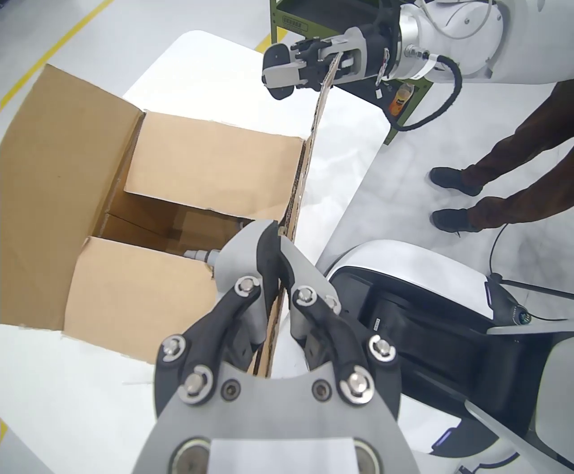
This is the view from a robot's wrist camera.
what depth is the point at (239, 177) at
(in mm) No need to be exact. -> 282
Which has the larger distance to the camera, the point at (173, 341) or the point at (163, 259)? -> point at (163, 259)
Give an estimate of the distance between the point at (163, 259) and the point at (171, 319). (in mm) No need to be exact. -> 68
